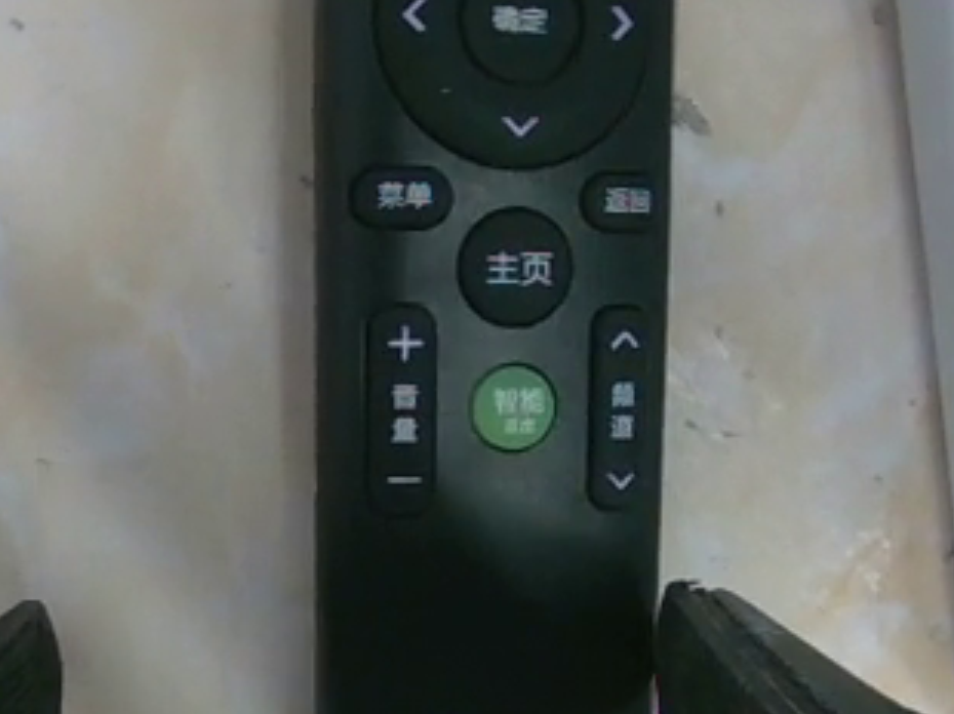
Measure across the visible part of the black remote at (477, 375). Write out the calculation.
Actual size: about 3.7 cm
Opposite edges: (317, 374), (662, 378)
Apparent size = sqrt((662 - 317)^2 + (378 - 374)^2) = 345 px
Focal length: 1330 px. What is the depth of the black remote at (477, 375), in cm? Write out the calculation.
Depth = focal length * actual size / apparent size = 1330 * 3.7 / 345 = 14.3 cm
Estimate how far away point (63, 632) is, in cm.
15.4
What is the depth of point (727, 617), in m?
0.142
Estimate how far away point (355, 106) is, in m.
0.136
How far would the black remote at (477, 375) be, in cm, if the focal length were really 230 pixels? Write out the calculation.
Depth = focal length * actual size / apparent size = 230 * 3.7 / 345 = 2.5 cm
